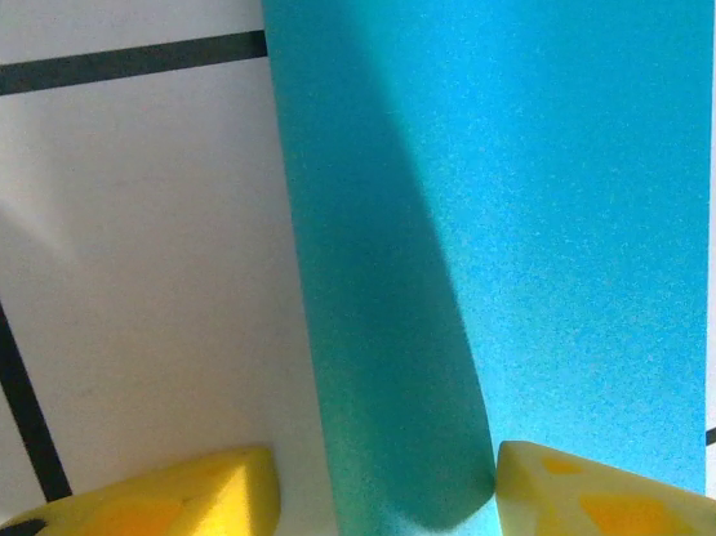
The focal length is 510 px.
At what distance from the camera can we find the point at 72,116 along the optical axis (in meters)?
0.076

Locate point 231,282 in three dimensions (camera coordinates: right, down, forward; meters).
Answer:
(-0.021, 0.002, 0.085)

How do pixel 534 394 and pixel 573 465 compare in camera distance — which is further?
pixel 534 394

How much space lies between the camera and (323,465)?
94 millimetres

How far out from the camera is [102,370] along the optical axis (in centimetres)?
8.2

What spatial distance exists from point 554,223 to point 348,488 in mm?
63

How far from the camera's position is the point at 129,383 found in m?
0.083

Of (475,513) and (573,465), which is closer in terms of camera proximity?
(573,465)

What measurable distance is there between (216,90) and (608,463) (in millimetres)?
108

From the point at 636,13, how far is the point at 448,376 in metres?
0.076

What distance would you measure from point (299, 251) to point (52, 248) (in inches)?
1.47

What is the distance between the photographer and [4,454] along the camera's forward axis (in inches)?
3.15

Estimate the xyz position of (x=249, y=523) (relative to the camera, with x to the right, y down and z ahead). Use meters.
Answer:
(-0.018, 0.041, 0.082)

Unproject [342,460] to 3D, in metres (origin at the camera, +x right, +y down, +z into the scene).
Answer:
(-0.003, 0.036, 0.093)

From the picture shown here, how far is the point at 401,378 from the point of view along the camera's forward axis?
0.297ft

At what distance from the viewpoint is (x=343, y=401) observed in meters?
0.090

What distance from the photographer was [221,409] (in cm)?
8.8

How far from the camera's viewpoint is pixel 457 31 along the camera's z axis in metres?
0.085

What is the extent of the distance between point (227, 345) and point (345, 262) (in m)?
0.024

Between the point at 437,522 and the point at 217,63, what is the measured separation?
0.296 feet
